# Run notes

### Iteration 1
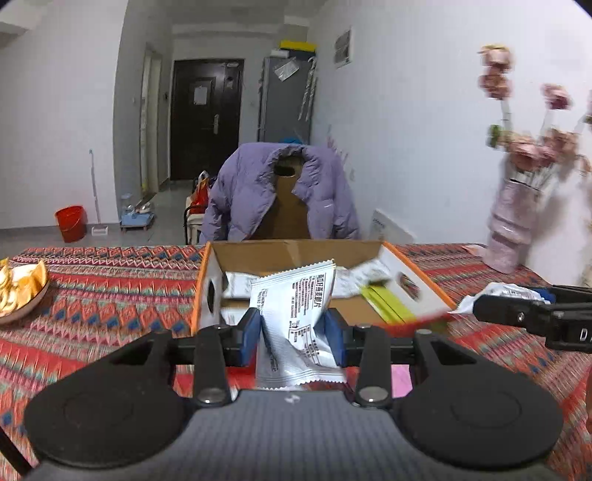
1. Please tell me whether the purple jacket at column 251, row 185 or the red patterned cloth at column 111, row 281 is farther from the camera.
Looks like the purple jacket.
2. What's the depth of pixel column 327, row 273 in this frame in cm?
Looks like 15.1 cm.
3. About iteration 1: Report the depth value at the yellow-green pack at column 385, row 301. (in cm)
Depth: 42.9 cm.
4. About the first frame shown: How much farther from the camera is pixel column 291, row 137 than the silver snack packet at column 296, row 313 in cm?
262.1 cm, approximately.

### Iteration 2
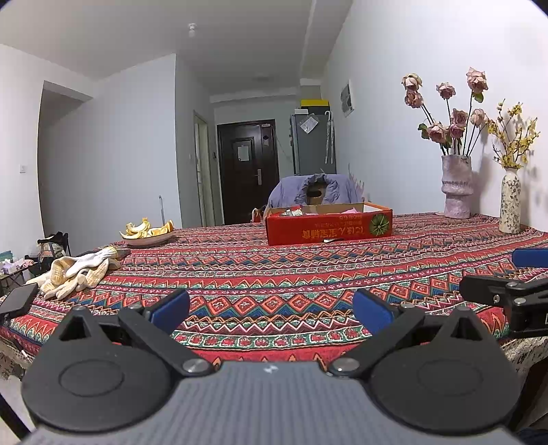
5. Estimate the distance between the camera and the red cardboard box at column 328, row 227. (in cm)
I'd say 60.8 cm.
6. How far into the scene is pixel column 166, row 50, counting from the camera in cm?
Somewhere near 243.1 cm.
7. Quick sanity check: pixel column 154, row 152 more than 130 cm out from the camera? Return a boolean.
true
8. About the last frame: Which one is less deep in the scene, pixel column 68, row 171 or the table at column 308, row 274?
The table at column 308, row 274 is closer to the camera.
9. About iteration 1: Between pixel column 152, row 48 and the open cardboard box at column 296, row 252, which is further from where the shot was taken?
Pixel column 152, row 48 is the farther one.
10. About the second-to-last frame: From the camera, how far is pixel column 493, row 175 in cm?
About 71.9 cm from the camera.
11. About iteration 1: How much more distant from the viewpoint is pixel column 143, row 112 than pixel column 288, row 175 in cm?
Looks like 166.2 cm.
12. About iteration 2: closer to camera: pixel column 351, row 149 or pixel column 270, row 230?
Pixel column 270, row 230.
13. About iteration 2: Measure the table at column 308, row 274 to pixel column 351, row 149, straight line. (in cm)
roughly 241.6 cm
